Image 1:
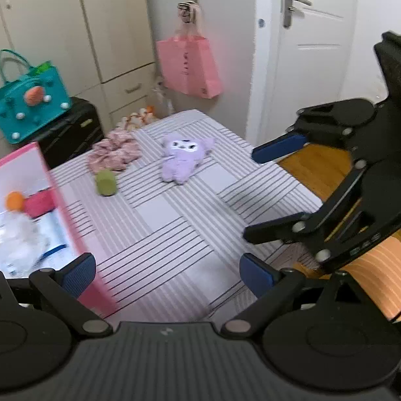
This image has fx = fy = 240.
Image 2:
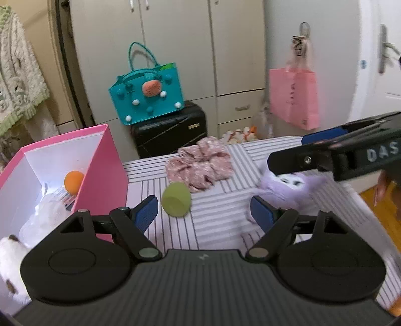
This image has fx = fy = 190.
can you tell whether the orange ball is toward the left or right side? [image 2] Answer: left
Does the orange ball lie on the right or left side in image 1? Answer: left
